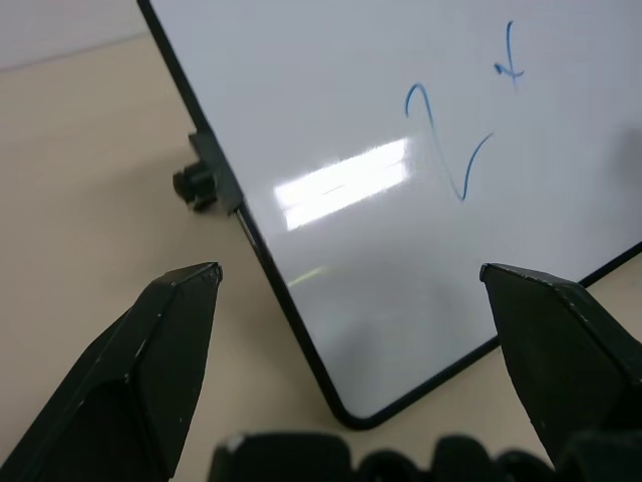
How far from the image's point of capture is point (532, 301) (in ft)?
0.27

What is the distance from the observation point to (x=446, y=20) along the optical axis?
184 millimetres

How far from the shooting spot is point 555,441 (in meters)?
0.07

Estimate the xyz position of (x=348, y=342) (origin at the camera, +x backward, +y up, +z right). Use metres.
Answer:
(-0.158, -0.040, 0.011)

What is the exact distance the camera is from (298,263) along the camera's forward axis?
15.7cm

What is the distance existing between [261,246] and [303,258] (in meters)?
0.02

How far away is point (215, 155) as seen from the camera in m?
0.15

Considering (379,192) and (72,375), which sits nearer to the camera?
(72,375)

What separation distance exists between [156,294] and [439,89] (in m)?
0.16

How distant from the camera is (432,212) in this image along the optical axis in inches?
6.87

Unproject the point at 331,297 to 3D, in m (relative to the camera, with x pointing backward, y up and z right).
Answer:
(-0.159, -0.022, 0.004)

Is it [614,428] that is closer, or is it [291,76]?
[614,428]

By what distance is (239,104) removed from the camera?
0.512 feet

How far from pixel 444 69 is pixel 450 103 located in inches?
0.64

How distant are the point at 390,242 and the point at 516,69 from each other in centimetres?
11.2

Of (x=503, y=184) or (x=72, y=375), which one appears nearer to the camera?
(x=72, y=375)

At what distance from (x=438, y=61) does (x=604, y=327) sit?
0.15 metres

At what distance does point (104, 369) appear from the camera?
6.1 cm

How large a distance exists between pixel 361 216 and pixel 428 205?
0.03 metres

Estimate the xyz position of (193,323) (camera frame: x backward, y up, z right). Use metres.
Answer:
(-0.082, -0.017, -0.027)

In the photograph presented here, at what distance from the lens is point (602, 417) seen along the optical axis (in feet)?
0.21
